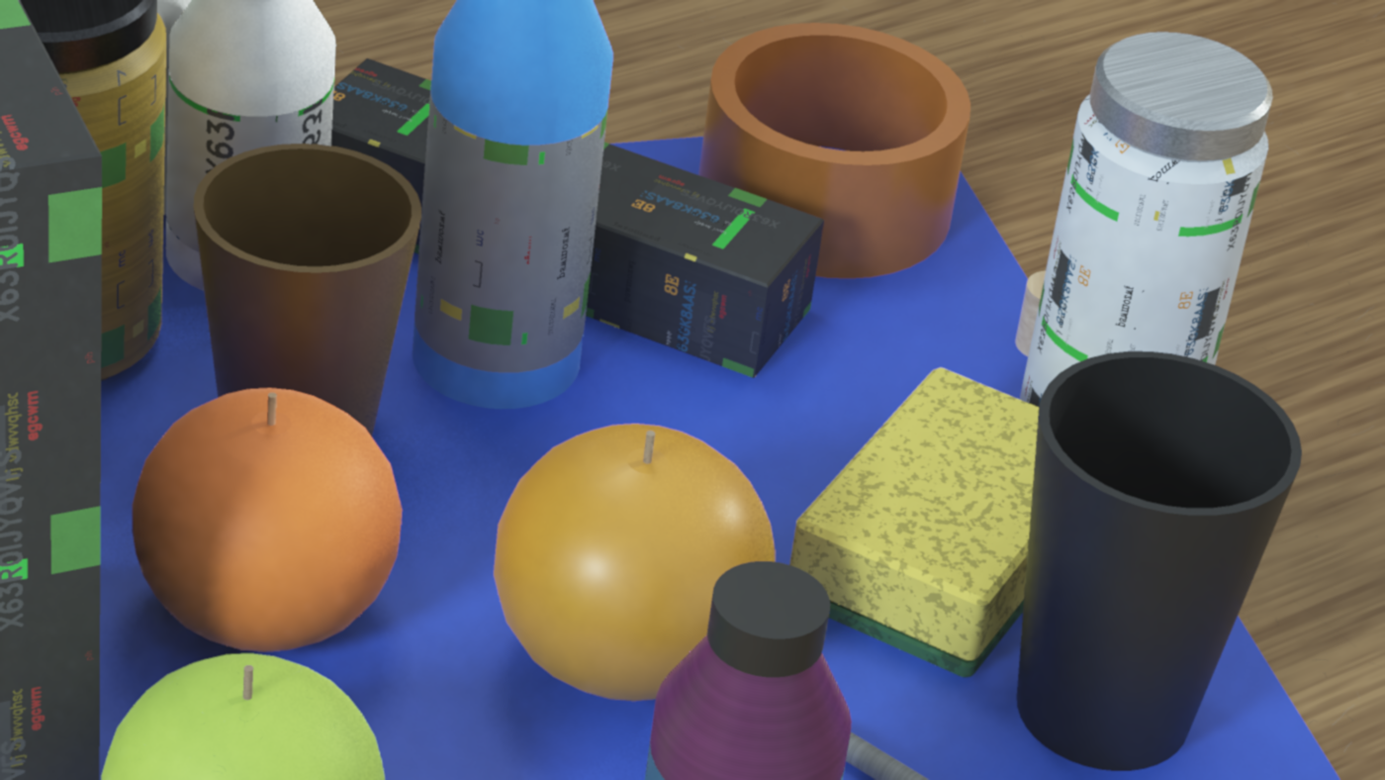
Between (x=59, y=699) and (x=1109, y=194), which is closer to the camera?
(x=59, y=699)

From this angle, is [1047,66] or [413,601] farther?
[1047,66]

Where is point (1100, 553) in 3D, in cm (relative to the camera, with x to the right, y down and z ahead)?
(11.5, 4.6, 97.3)

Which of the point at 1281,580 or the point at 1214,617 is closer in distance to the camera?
the point at 1214,617

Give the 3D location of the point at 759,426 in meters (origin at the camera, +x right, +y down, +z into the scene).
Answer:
(0.022, 0.012, 1.144)

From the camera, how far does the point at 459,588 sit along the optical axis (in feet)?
3.486

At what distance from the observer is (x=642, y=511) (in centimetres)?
98.6

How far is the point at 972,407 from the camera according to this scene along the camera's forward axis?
1111 mm

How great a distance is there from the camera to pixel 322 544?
0.989m

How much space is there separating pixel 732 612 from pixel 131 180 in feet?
1.000

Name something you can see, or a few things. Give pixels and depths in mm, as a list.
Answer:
- jar [1153,205]: 1067 mm

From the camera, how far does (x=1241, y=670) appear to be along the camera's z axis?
1.071 meters

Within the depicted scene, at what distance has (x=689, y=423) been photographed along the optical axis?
114.1cm

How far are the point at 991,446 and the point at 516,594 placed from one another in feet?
0.588

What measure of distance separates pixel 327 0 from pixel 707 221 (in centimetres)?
23.7

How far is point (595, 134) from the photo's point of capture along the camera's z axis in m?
1.088

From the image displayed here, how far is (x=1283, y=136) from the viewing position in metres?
1.324

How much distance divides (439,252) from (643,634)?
18.2 centimetres
